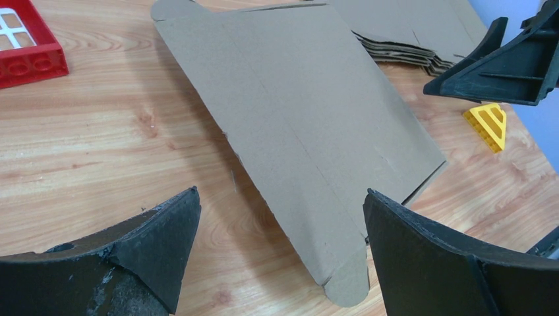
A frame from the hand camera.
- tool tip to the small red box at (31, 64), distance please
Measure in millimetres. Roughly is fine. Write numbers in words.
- two hundred thirty-two millimetres
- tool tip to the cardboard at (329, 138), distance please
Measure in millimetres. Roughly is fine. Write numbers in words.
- one hundred thirty-five millimetres
